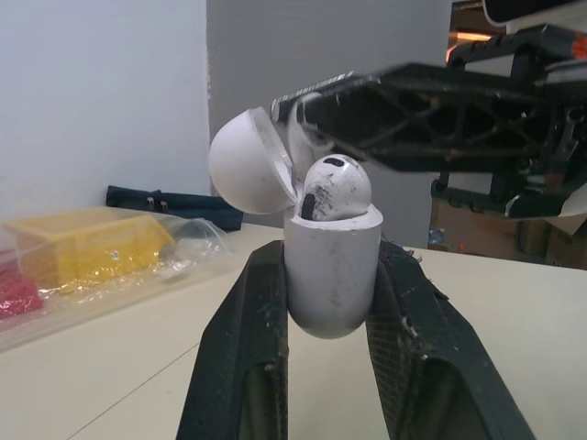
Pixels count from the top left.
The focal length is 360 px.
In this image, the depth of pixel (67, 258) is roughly 0.426 m.
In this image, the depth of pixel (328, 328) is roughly 0.074 m.
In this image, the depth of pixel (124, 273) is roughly 0.476 m.
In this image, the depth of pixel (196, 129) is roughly 0.864 m.
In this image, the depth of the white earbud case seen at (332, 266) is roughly 0.071 m.
